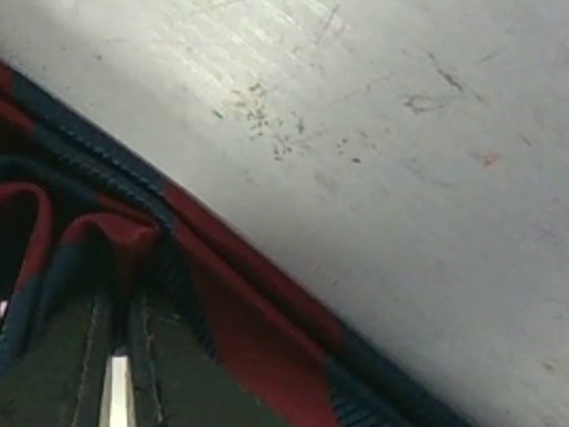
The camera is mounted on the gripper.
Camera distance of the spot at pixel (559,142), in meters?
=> 0.093 m.
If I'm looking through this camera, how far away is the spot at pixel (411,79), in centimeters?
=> Its depth is about 9.6 cm.
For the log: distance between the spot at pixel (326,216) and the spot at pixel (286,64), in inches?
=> Estimated: 0.9 in.
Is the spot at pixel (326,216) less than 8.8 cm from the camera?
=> Nope
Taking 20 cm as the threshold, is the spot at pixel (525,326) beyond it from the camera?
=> Nope
